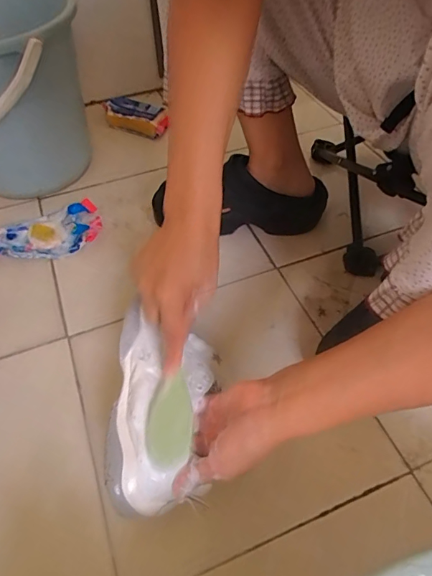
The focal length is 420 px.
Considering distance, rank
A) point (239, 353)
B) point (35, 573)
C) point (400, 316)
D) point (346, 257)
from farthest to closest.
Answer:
point (346, 257), point (239, 353), point (35, 573), point (400, 316)

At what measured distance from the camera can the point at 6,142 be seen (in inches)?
23.95

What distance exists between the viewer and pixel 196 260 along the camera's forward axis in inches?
14.78

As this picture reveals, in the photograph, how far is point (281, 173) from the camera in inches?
22.99

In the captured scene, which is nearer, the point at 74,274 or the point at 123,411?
the point at 123,411

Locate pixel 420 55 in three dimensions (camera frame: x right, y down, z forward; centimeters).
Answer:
(17.4, -19.8, 35.4)

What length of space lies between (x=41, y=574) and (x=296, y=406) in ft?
0.93

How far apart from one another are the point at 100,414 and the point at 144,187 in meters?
0.41

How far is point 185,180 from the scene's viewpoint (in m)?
0.39

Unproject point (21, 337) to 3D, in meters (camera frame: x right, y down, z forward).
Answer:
(-0.250, 0.064, 0.540)

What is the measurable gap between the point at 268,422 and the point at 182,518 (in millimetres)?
159

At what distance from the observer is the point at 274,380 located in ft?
1.14

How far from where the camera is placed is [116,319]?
1.804 feet

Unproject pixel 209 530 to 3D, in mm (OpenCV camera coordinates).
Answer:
(-6, 232, 402)

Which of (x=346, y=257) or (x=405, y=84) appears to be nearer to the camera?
(x=405, y=84)

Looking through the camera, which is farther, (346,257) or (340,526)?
(346,257)

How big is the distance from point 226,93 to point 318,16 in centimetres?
16.7

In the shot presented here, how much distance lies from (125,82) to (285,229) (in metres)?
0.56

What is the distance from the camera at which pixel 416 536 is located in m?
0.39

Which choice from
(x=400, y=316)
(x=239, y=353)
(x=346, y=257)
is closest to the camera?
(x=400, y=316)

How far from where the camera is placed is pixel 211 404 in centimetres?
39.7

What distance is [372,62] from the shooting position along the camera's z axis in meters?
0.41

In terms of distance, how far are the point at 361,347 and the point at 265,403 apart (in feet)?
0.29
